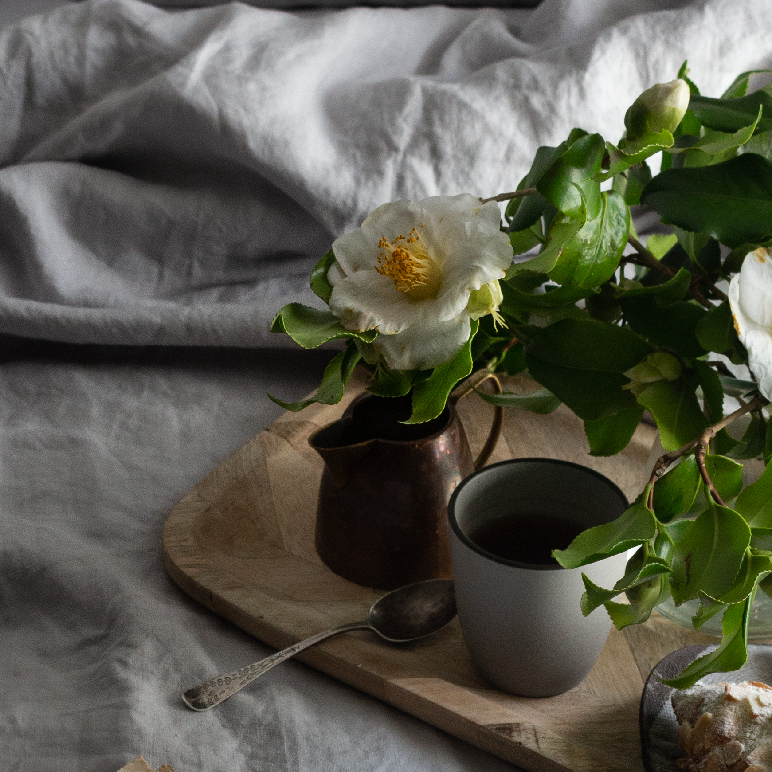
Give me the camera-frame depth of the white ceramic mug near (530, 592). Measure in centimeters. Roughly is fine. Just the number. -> 88
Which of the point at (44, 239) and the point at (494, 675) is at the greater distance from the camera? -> point at (44, 239)
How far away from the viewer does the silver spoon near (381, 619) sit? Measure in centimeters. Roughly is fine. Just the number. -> 95
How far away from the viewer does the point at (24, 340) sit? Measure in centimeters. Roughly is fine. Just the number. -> 113
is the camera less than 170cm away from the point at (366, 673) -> yes
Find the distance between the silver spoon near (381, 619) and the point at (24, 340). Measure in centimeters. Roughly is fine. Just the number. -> 30
